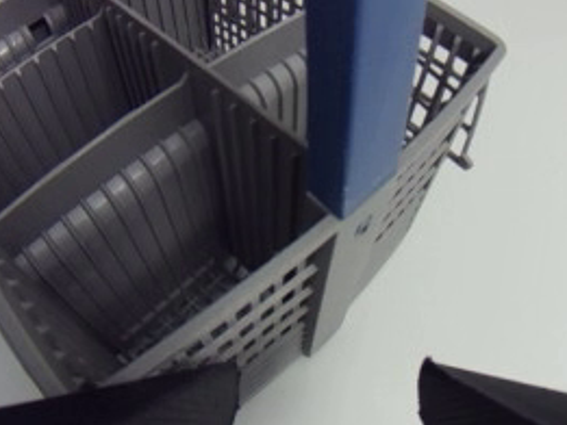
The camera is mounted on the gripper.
nearer item, the point at [446, 330] vs the point at [283, 37]	the point at [283, 37]
closer to viewer the point at [502, 326] vs the point at [446, 14]	the point at [446, 14]
the point at [111, 217] distance to camera	15 centimeters
farther target (the point at [518, 107], the point at [472, 287])	the point at [518, 107]
est. distance the point at [446, 330] to the point at [446, 14]	14 centimeters
